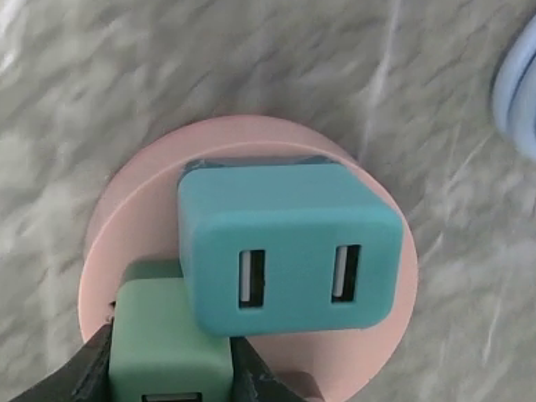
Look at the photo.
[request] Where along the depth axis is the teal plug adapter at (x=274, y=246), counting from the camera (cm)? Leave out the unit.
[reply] 9.8
